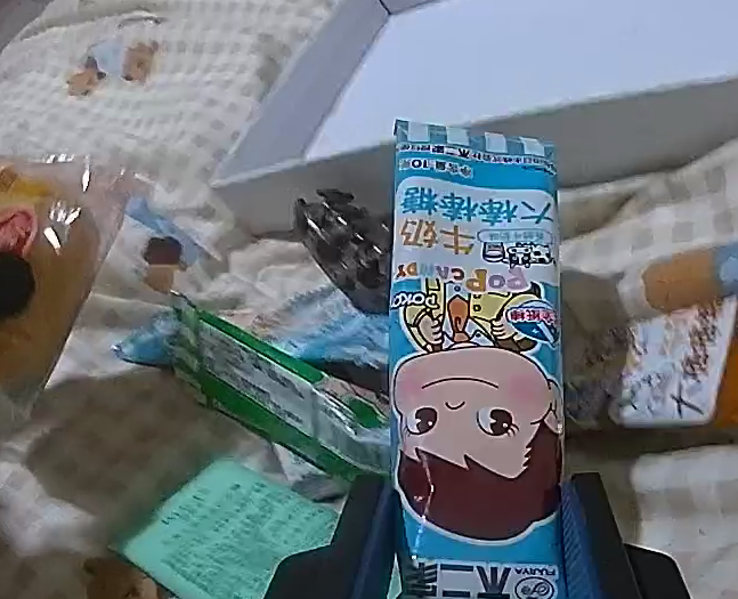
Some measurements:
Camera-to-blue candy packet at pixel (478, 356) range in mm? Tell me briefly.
Approximately 125 mm.
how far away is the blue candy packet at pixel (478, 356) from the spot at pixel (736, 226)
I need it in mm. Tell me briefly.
Around 107 mm.
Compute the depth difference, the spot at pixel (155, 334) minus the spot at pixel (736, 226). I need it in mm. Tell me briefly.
Roughly 106 mm farther from the camera.
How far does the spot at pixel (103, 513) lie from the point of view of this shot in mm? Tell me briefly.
Its depth is about 211 mm.
